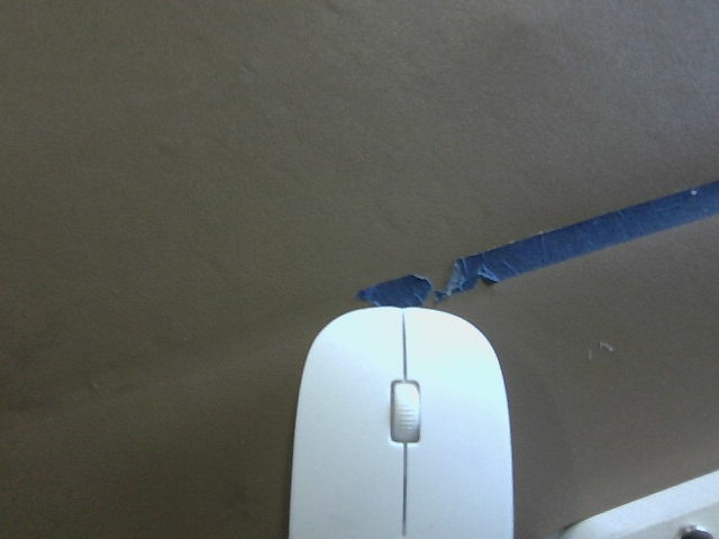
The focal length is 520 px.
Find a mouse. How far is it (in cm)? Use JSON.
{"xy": [402, 448], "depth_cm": 13.2}
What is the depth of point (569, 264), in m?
0.160
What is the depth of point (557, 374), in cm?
15.8
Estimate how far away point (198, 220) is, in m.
0.157
